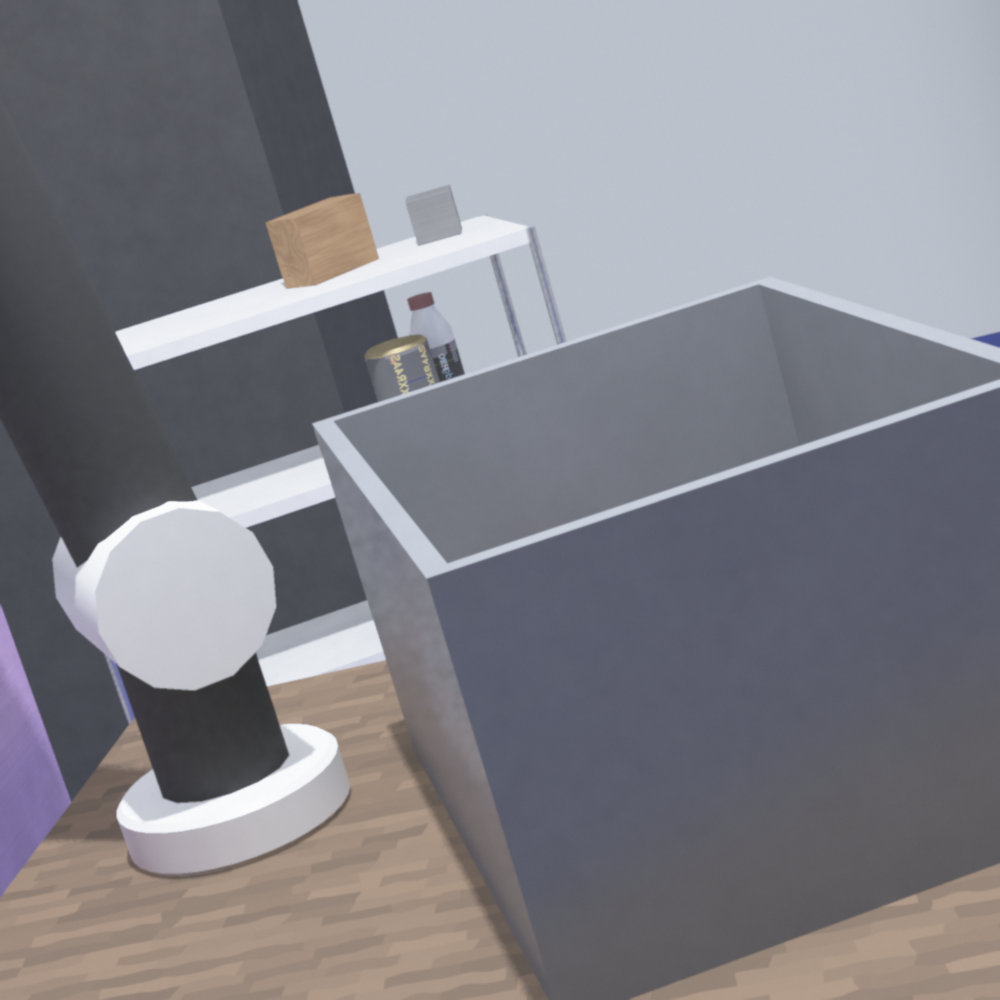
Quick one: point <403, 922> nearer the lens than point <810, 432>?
yes
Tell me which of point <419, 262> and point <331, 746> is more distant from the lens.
point <419, 262>
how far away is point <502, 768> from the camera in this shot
roughly 0.95m
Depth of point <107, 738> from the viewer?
roughly 3.44m
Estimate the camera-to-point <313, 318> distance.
roughly 3.19m
